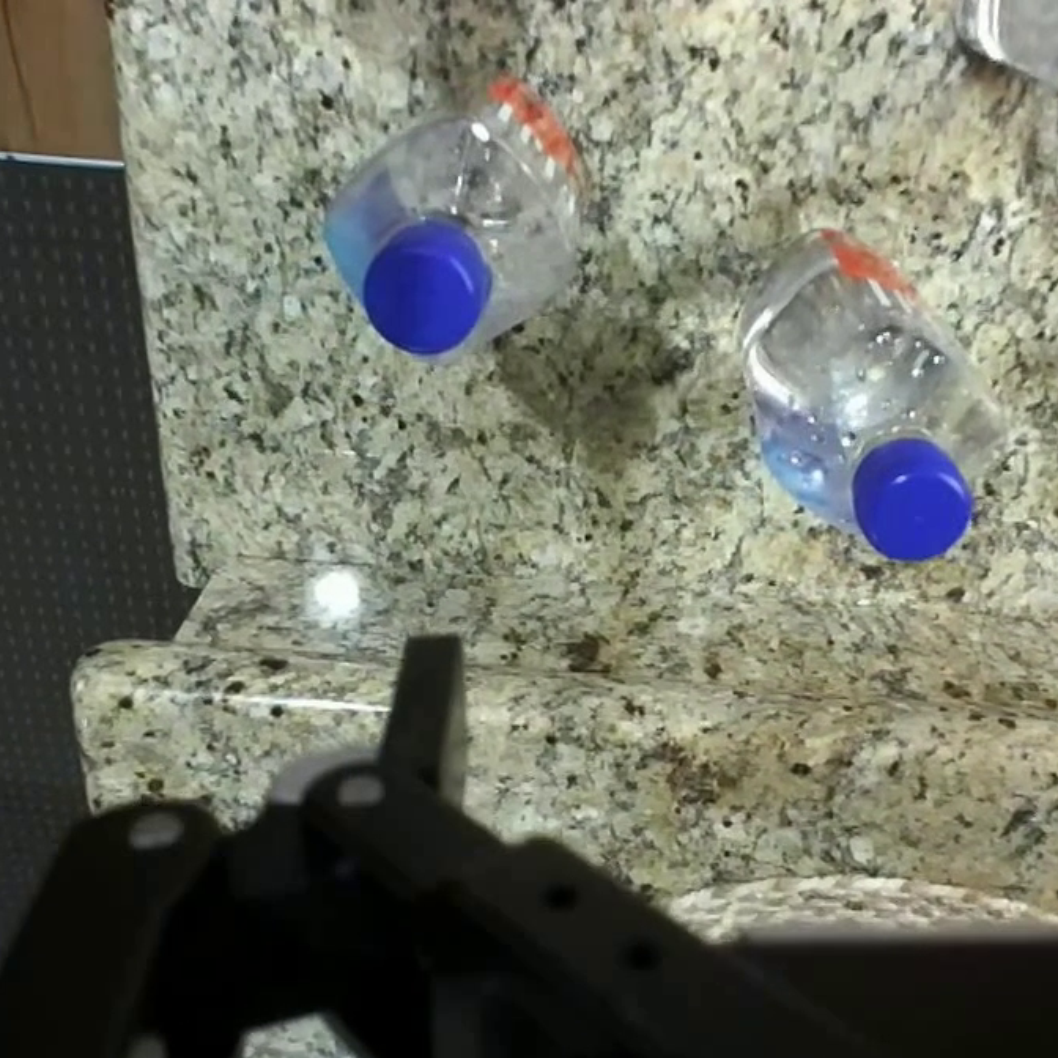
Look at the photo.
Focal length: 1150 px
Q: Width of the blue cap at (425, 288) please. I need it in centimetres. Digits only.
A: 3.3
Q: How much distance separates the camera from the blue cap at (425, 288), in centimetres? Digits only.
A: 28.9
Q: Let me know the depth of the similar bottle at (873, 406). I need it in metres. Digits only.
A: 0.335
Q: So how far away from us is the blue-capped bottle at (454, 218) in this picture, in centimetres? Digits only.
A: 30.9
